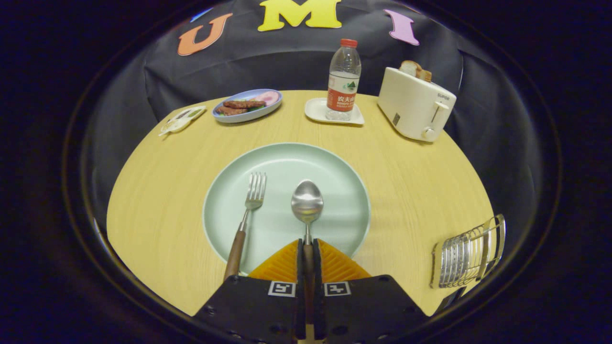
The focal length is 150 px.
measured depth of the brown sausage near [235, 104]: 33 cm.
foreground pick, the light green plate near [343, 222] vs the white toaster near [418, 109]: The light green plate.
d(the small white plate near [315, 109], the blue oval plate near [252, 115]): 16 cm.
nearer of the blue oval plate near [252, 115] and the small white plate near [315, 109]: The blue oval plate.
